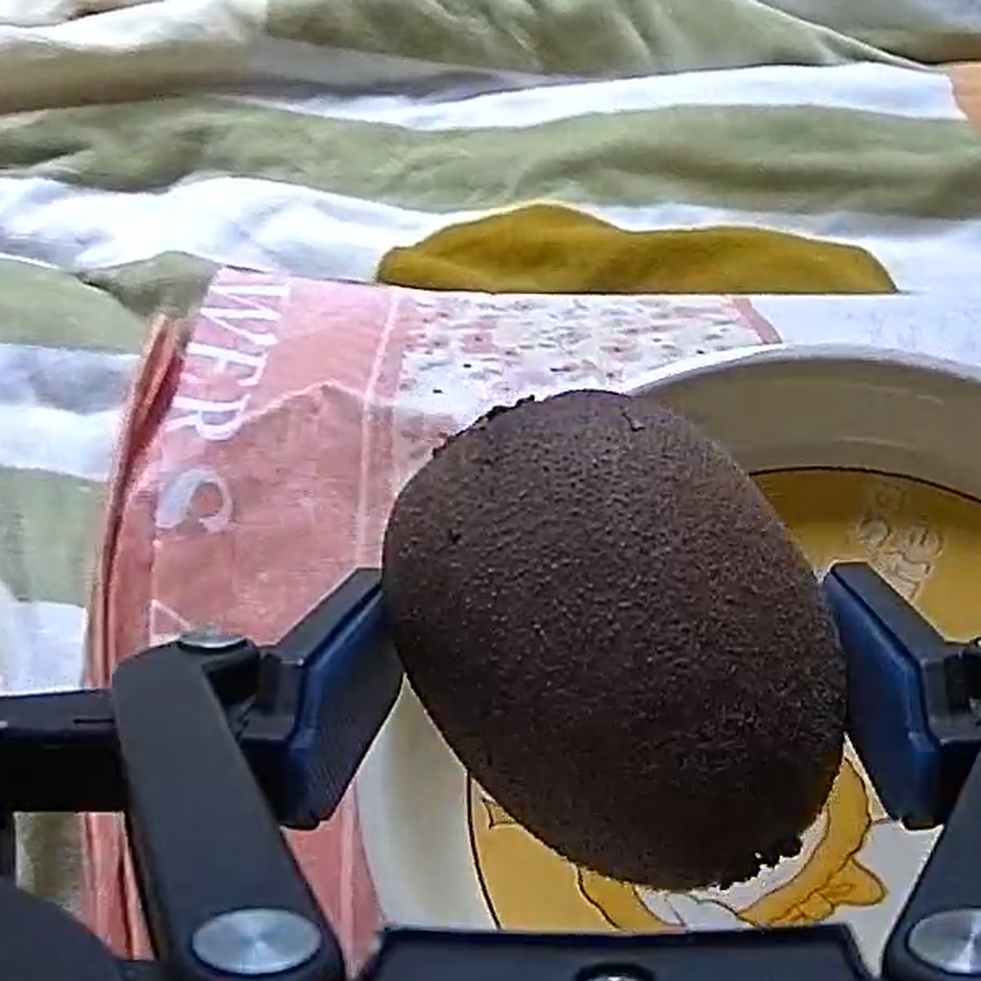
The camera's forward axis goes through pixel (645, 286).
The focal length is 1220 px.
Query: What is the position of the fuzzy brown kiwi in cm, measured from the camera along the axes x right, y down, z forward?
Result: (0.0, 3.1, 12.0)
